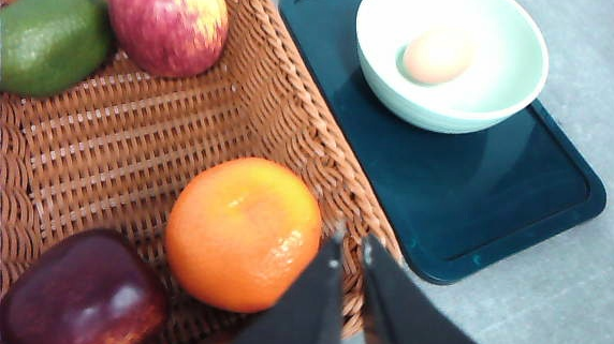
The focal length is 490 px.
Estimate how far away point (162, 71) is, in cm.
31.3
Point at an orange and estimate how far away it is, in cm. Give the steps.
Pixel: (244, 225)
Edges: (190, 294), (291, 171)
Size in pixels = sqrt((291 - 190)^2 + (294 - 171)^2) = 159 px
Real size ≈ 7.5 cm
Distance from the camera = focal length * real size / size in pixels = 490 * 7.5 / 159 = 23.1 cm
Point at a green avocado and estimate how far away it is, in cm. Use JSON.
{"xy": [56, 32], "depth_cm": 28.2}
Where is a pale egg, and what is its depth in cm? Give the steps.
Pixel: (435, 58)
Edges: (405, 72), (470, 39)
Size in pixels = sqrt((470 - 405)^2 + (72 - 39)^2) = 73 px
Real size ≈ 5.5 cm
Distance from the camera = focal length * real size / size in pixels = 490 * 5.5 / 73 = 36.9 cm
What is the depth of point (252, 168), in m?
0.247
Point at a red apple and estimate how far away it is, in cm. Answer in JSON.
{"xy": [167, 8], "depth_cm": 28.5}
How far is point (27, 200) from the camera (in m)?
0.272
